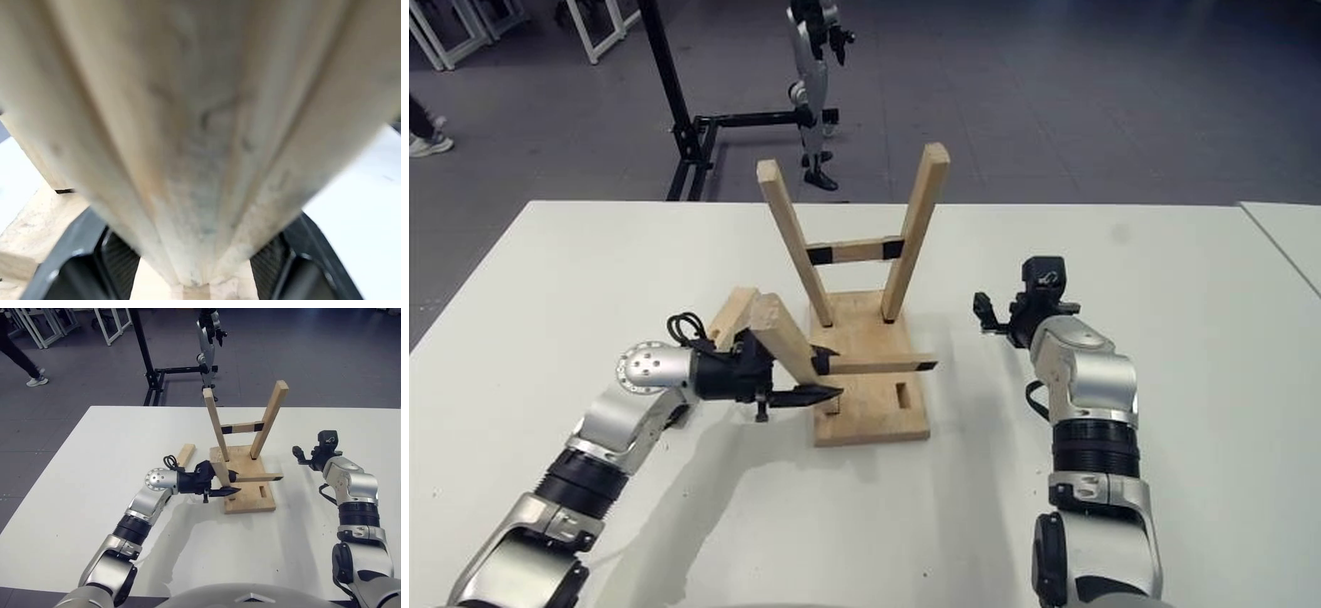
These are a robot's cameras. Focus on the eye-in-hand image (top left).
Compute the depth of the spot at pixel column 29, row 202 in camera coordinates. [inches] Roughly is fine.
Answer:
8 inches
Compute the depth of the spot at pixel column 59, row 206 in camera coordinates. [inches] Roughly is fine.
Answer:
8 inches
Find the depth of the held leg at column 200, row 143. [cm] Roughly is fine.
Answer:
4 centimeters
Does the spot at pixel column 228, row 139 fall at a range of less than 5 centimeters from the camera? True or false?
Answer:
true
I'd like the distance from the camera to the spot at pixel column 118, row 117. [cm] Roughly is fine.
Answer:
4 centimeters
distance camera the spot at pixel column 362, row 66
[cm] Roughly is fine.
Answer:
3 centimeters
